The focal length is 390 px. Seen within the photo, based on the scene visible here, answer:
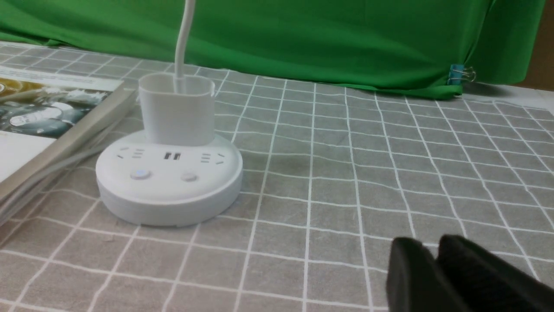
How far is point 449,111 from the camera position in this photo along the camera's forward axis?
0.620m

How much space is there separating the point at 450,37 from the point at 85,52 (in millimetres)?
598

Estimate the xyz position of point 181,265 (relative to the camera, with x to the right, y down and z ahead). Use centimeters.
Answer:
(-8.2, 8.1, 31.1)

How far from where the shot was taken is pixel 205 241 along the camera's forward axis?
13.15 inches

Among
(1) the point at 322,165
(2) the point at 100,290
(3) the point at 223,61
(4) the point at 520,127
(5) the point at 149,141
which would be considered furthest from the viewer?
(3) the point at 223,61

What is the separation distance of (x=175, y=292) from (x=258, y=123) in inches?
10.94

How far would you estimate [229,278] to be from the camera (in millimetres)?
305

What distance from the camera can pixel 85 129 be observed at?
0.409m

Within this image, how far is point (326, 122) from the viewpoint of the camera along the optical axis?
54.4 centimetres

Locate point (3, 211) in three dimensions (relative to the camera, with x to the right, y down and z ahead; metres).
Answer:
(-0.230, 0.039, 0.321)

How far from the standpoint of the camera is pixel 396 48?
2.131 feet

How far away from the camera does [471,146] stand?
0.529 metres

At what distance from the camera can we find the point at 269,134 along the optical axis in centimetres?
49.6

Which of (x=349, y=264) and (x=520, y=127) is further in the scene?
(x=520, y=127)

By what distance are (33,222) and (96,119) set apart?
13.7 cm

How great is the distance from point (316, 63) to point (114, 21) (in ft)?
1.119

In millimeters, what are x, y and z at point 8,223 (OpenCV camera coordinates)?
(-229, 50, 325)

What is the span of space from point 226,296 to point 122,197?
4.83 inches

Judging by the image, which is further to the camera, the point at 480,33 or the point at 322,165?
the point at 480,33

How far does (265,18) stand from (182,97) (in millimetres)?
336

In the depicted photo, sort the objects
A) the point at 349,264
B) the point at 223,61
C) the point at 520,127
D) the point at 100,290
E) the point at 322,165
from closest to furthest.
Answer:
1. the point at 100,290
2. the point at 349,264
3. the point at 322,165
4. the point at 520,127
5. the point at 223,61

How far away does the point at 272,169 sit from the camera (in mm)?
433
